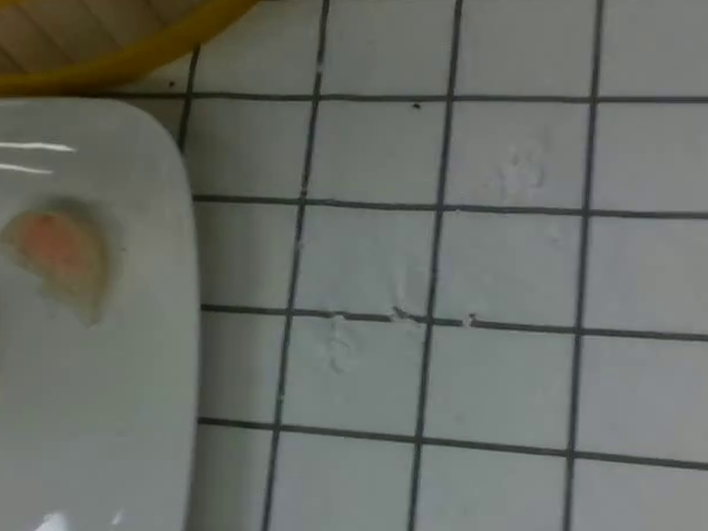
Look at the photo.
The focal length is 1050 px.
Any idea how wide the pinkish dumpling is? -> 3.6 cm.
